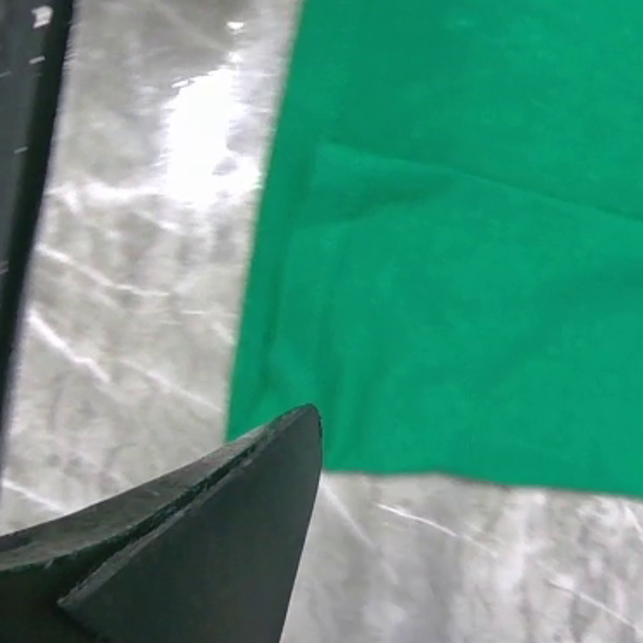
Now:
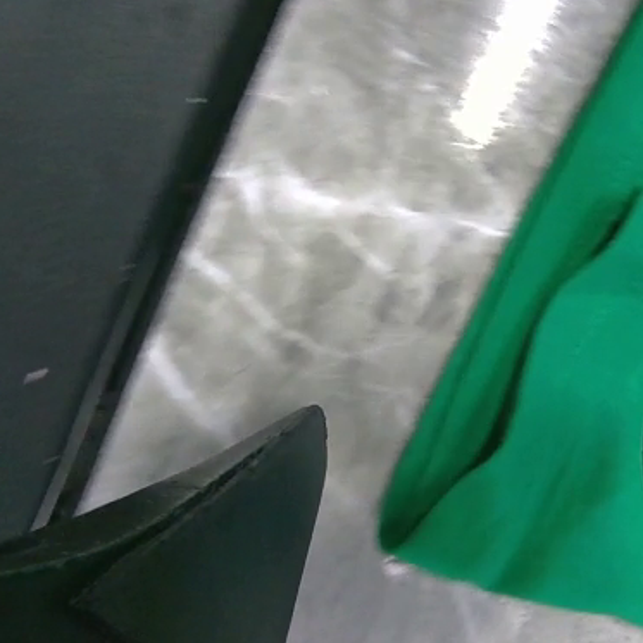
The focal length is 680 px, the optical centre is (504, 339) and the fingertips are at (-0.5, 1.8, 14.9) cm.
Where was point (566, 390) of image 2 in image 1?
[329, 301]
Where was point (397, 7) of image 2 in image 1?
[135, 62]
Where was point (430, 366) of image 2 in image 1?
[229, 290]
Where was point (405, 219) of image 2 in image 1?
[181, 192]
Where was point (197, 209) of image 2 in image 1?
[38, 218]
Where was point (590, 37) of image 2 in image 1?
[272, 45]
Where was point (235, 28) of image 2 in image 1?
[35, 101]
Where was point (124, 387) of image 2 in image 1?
[18, 344]
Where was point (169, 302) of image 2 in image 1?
[34, 282]
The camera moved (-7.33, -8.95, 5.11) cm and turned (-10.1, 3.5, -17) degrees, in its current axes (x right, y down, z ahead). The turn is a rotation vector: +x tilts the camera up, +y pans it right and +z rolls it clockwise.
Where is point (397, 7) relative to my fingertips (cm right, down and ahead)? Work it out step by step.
In image 1: (135, 62)
Lens distortion: small
Without the rotation = (135, 62) rotated by (10.1, -3.5, 17) degrees = (167, -224)
Parallax in y = -224 - 7 = -231 px
Pixels from centre = -224 - 339 = -563 px
Depth = (focal length * move down - pixels from centre * move ahead) / parallax = (680 * (-8.95) - (-563) * 5.11) / (-231) = (-6086 - (-2876.93)) / (-231) = -3209.07 / (-231) = 13.9 cm
Right of the camera = (x - centre x) * depth / focal length = (397 - 504) * 13.9 / 680 = -2.2 cm
Down from the camera = (y - centre y) * depth / focal length = (7 - 339) * 13.9 / 680 = -6.8 cm
From the fingertips = (right, down, depth) - fingertips = (-2.2, -6.8, 13.9) - (-0.5, 1.8, 14.9) = (-1.7, -8.6, -1.0) cm
Between the fingers? no
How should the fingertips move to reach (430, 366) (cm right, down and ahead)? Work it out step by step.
In image 1: (229, 290)
Lens distortion: small
Without the rotation = (229, 290) rotated by (10.1, -3.5, 17) degrees = (214, 74)
Parallax in y = 74 - 366 = -292 px
Pixels from centre = 74 - 339 = -265 px
Depth = (focal length * move down - pixels from centre * move ahead) / parallax = (680 * (-8.95) - (-265) * 5.11) / (-292) = (-6086 - (-1354.15)) / (-292) = -4731.85 / (-292) = 16.2 cm
Right of the camera = (x - centre x) * depth / focal length = (430 - 504) * 16.2 / 680 = -1.8 cm
Down from the camera = (y - centre y) * depth / focal length = (366 - 339) * 16.2 / 680 = 0.6 cm
From the fingertips = (right, down, depth) - fingertips = (-1.8, 0.6, 16.2) - (-0.5, 1.8, 14.9) = (-1.3, -1.2, 1.3) cm
Between the fingers? no
